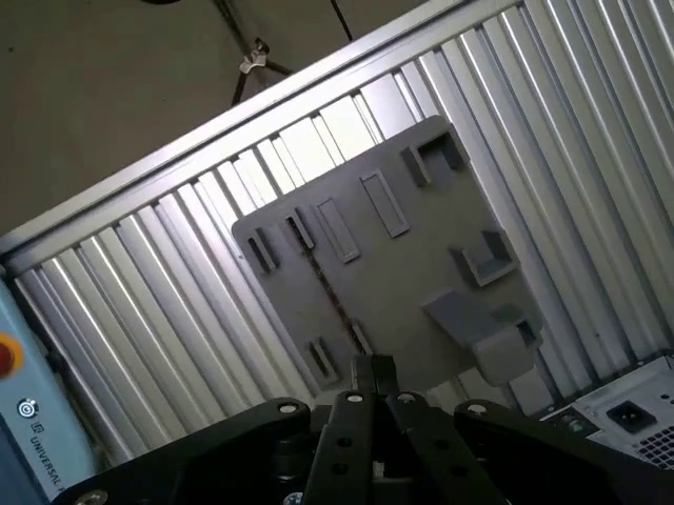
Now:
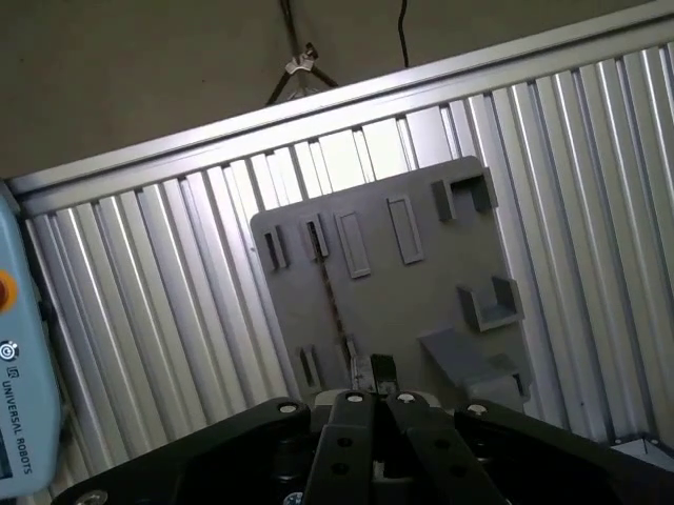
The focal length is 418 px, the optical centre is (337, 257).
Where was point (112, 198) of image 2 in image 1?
[92, 238]
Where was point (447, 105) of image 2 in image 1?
[399, 70]
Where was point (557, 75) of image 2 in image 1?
[503, 13]
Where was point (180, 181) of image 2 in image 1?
[154, 206]
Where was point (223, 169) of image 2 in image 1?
[193, 185]
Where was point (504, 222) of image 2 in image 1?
[482, 174]
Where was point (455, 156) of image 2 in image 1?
[418, 118]
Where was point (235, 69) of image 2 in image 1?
[193, 81]
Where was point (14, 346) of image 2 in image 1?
[32, 403]
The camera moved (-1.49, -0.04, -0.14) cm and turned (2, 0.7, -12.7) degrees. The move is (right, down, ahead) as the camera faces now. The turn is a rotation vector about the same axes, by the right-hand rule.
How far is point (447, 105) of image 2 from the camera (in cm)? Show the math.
Match in image 1: (399, 70)
Lens distortion: small
With the camera's turn undone = (399, 70) rotated by (-2, -0.7, 12.7) degrees = (430, 105)
Disparity in x = 430 - 447 = -17 px
Pixels from centre = 430 - 337 = 93 px
Depth = (focal length * move right - pixels from centre * move ahead) / disparity = (418 * (-1.49) - 93 * (-0.14)) / (-17) = (-622.82 - (-13.02)) / (-17) = -609.8 / (-17) = 35.9 cm
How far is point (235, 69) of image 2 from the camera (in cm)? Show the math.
Match in image 1: (193, 81)
Lens distortion: small
With the camera's turn undone = (193, 81) rotated by (-2, -0.7, 12.7) degrees = (230, 70)
Disparity in x = 230 - 235 = -5 px, too small to triangulate
Estimated depth ~ 107.3 cm
